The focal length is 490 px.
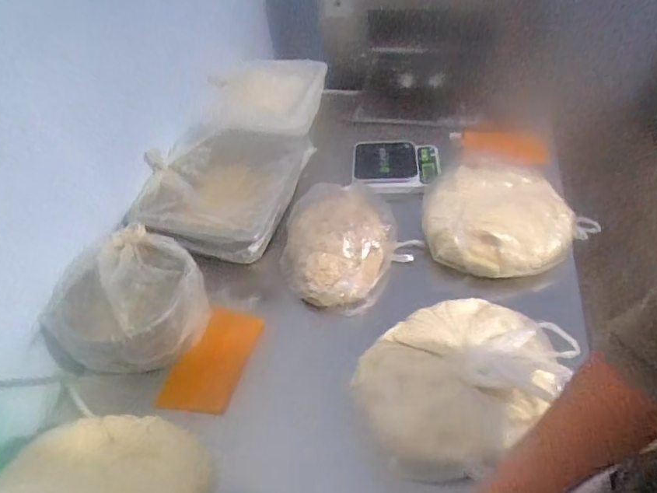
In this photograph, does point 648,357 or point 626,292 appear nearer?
point 648,357

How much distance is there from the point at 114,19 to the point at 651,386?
1249 mm

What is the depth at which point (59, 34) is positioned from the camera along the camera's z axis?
1.171 meters

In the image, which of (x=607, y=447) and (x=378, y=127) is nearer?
(x=607, y=447)

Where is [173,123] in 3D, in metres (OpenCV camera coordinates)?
(-0.367, -0.293, 1.191)

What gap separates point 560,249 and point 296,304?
468 mm

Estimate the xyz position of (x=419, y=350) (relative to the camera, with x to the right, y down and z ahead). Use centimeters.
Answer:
(12.8, 14.6, 68.7)

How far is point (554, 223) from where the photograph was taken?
34.35 inches

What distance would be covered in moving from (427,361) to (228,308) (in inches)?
14.05

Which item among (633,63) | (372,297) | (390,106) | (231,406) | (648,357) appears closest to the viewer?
(648,357)

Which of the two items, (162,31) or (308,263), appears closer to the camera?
(308,263)

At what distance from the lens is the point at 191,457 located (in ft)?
1.837

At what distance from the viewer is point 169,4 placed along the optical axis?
3.836ft

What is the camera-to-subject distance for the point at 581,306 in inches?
33.97

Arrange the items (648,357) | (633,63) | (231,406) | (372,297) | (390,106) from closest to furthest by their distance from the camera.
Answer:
(648,357)
(231,406)
(372,297)
(633,63)
(390,106)

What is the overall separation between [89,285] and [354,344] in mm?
411

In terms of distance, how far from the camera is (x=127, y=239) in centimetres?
81.1

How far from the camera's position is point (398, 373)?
67.5 cm

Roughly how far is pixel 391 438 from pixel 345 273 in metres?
0.291

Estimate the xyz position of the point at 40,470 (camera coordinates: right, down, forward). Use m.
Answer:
(-0.294, 0.230, 0.519)

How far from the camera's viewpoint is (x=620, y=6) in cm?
88.3

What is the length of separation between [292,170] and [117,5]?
1.787 feet

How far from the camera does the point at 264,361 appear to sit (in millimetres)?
784
